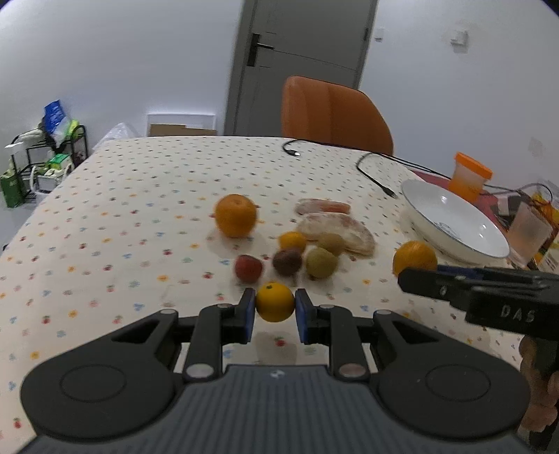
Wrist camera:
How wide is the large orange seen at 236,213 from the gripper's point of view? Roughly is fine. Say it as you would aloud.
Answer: thirty-nine millimetres
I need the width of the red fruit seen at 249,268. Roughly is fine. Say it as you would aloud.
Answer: twenty-one millimetres
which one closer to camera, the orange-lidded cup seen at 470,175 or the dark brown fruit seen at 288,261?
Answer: the dark brown fruit
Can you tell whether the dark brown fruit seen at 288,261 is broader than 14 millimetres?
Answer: yes
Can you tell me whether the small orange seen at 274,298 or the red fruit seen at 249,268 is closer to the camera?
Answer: the small orange
